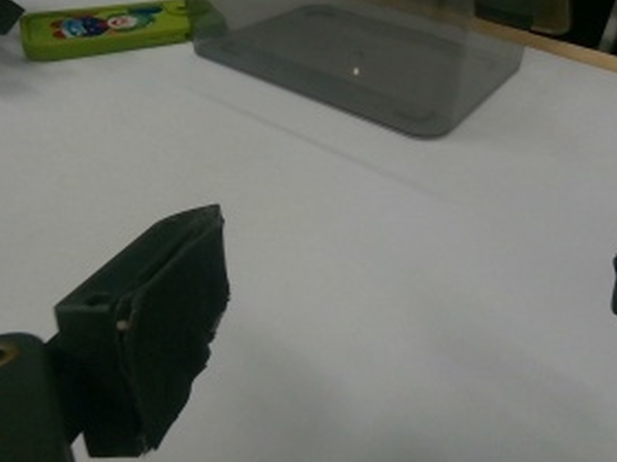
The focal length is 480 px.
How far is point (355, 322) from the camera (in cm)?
19.1
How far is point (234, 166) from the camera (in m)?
0.266
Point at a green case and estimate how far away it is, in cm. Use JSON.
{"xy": [71, 34], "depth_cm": 36.8}
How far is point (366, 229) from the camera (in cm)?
23.3
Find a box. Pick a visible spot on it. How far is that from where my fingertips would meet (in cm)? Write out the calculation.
Where the fingertips would meet: pixel (409, 234), depth ≈ 11.2 cm
Box: pixel (342, 18), depth ≈ 27.9 cm
Ahead = object depth − fingertip depth = 27.9 − 11.2 = 16.7 cm
Right of the fingertips ≈ -2.6 cm
Down from the fingertips ≈ -11.6 cm
Total distance = √(ahead² + right² + down²) = √(16.7² + (-2.6)² + (-11.6)²) = 20.5 cm
